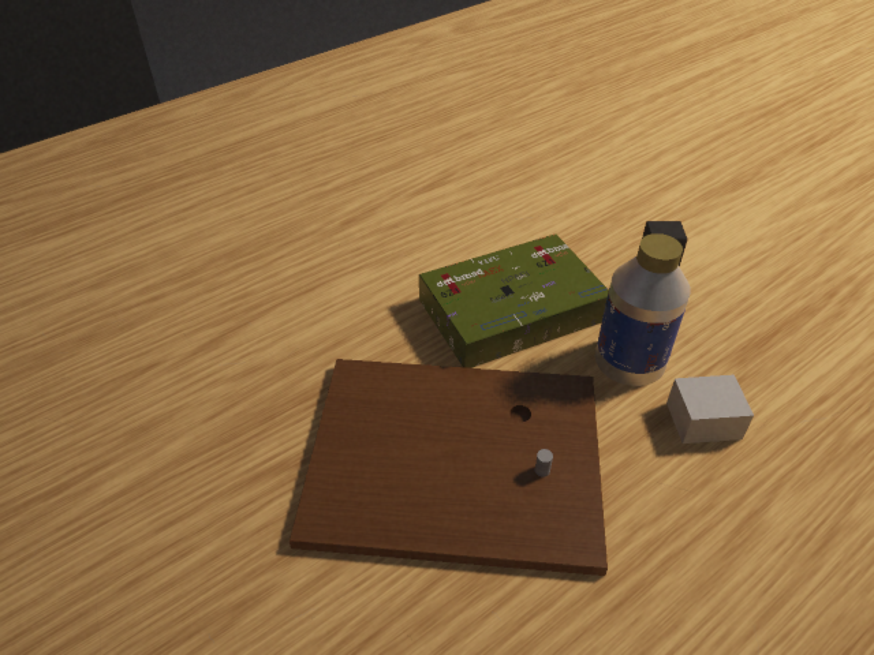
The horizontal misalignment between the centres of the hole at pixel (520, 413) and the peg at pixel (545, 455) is 0.053 m.
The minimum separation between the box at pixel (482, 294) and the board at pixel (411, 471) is 0.005 m.
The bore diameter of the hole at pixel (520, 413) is 0.016 m.
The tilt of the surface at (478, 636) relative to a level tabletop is 0°.
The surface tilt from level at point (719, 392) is 0°.
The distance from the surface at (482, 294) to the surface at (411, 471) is 0.175 m.
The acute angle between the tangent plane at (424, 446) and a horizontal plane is 0°.
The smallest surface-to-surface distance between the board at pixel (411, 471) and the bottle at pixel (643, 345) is 0.017 m.
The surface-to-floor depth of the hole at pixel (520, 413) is 0.007 m.
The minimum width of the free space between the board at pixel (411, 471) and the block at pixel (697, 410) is 0.058 m.
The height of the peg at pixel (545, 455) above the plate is 0.018 m.
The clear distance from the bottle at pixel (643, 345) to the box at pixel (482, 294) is 0.017 m.
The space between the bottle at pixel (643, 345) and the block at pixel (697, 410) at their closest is 0.021 m.
